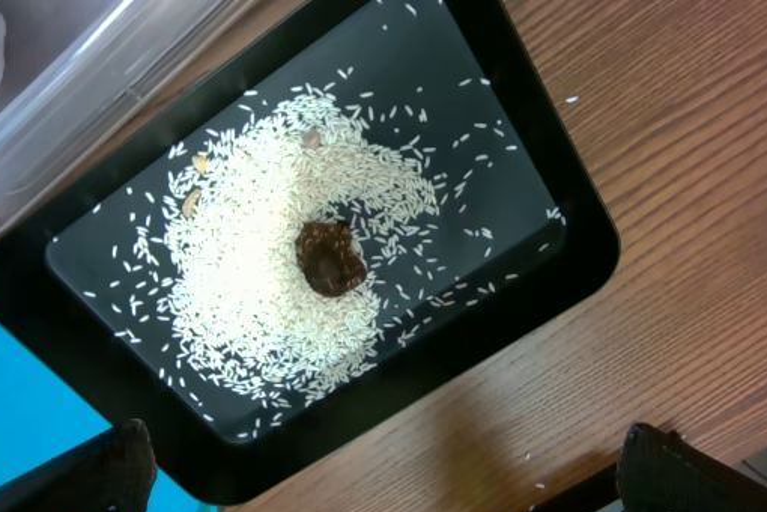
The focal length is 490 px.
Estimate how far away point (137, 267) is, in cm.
26.7
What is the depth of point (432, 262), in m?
0.281
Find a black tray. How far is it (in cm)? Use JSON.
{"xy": [226, 467], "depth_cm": 30.0}
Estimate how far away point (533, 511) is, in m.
0.342
